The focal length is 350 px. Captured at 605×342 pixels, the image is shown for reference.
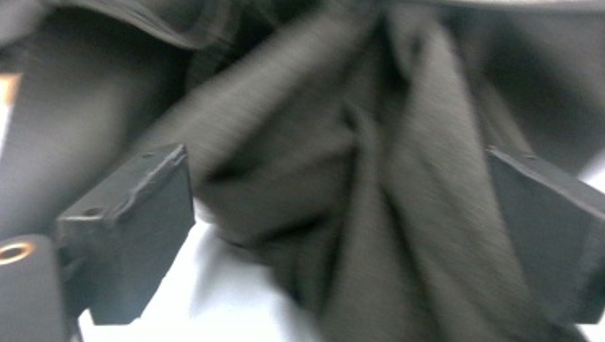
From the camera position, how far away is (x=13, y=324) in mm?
51

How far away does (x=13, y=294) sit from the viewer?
0.056m

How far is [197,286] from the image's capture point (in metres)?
0.197

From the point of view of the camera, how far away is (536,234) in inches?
3.12

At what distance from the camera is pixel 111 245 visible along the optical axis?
67 mm
